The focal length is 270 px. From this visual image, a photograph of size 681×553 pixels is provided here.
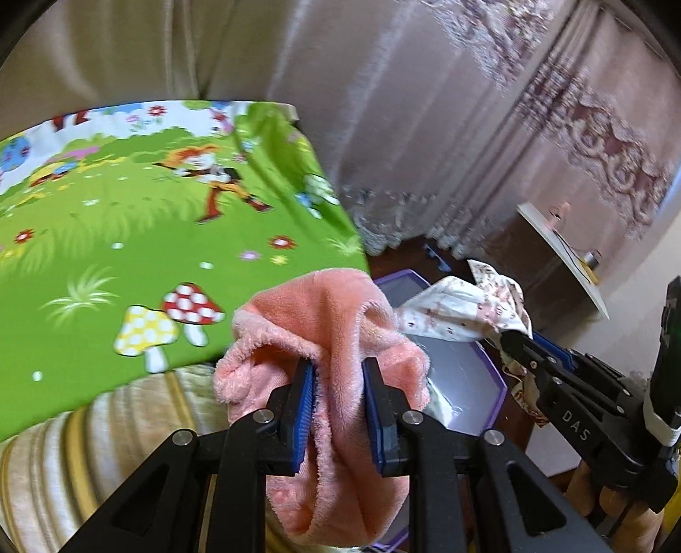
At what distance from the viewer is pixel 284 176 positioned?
0.44 meters

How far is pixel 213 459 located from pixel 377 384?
6.1 centimetres

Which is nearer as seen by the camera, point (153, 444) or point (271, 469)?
point (271, 469)

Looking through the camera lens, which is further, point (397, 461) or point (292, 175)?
point (292, 175)

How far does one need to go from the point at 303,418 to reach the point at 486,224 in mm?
1771

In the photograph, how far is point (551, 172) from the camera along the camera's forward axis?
1166 millimetres

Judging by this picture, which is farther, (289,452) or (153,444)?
(153,444)

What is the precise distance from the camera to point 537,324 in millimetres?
1506

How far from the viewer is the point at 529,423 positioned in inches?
41.91

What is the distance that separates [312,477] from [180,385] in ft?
0.45

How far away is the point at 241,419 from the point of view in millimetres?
72

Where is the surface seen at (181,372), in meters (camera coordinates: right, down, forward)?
(-0.133, 0.078, 0.190)

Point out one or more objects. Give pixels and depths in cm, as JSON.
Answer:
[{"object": "pink fleece cloth", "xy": [329, 341], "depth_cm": 10.5}, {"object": "green cartoon blanket", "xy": [121, 253], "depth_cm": 23.6}]

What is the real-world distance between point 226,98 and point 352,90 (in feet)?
1.09

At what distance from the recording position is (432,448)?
5.9 centimetres

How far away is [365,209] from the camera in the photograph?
3.302 feet

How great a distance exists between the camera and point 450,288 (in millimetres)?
158

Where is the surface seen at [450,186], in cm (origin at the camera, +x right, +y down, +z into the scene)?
(61.7, -51.3, 139.0)
